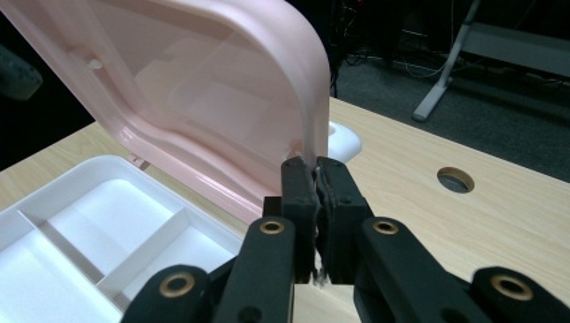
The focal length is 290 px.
Is it the case that point (196, 248) lies farther from the camera than point (417, 38)?
Answer:
no
Could you estimate how far point (519, 181) is from the camera? Answer in a sentence.
Answer:
It's roughly 1.3 ft from the lens.
How much more distant than point (504, 59) is point (364, 59)? Answer in a sentence.
Answer:
I'd say 1.5 ft.
What's the camera's distance to point (409, 106)? Answer in a sentence.
Answer:
That's 5.1 ft.
Can you tell if point (98, 217) is more than 2 ft away from the camera?
Answer:
no
